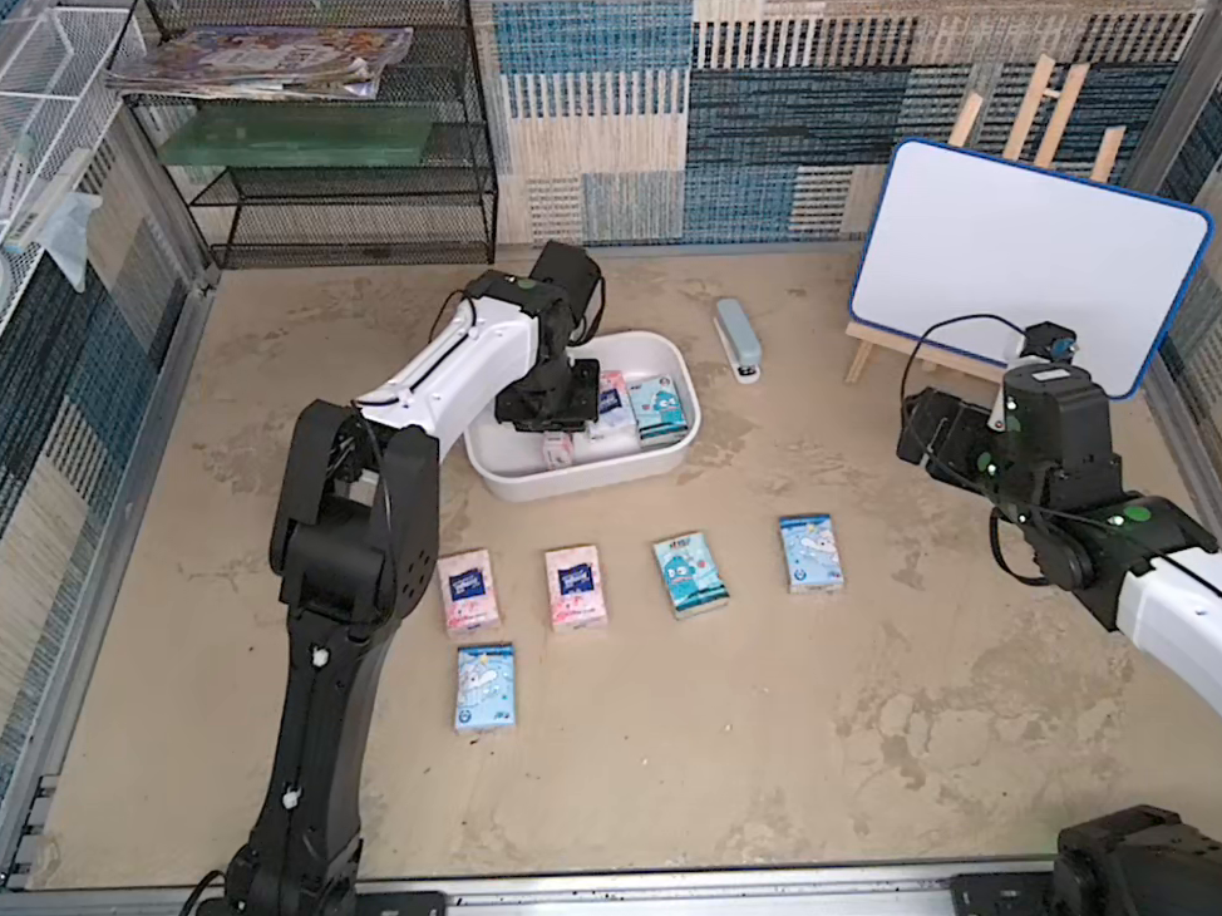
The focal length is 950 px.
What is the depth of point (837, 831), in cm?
80.0
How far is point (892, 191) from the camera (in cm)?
97.9
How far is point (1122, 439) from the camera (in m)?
1.045
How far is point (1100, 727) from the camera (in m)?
0.854
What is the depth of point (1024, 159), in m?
0.921
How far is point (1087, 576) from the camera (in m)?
0.595
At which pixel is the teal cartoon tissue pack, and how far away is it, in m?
(691, 580), 0.916 m
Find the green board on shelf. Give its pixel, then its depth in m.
(216, 133), 1.005 m
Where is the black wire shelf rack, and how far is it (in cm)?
(440, 212), 121.4 cm
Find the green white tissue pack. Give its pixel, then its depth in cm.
(655, 404), 104.3 cm
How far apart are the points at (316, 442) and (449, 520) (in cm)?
41.1
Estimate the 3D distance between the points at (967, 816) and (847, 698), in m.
0.132
